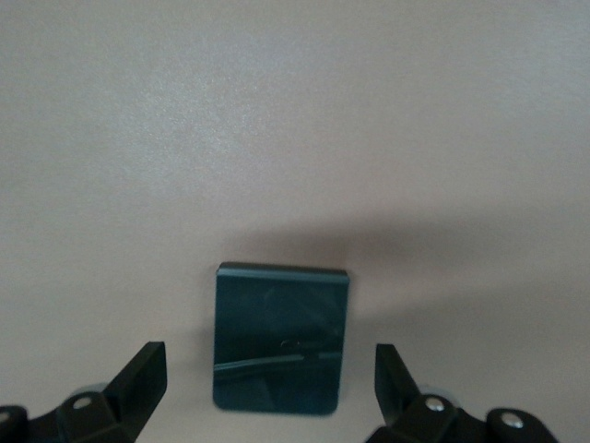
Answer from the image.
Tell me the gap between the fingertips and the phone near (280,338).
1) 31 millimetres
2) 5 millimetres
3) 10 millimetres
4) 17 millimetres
1
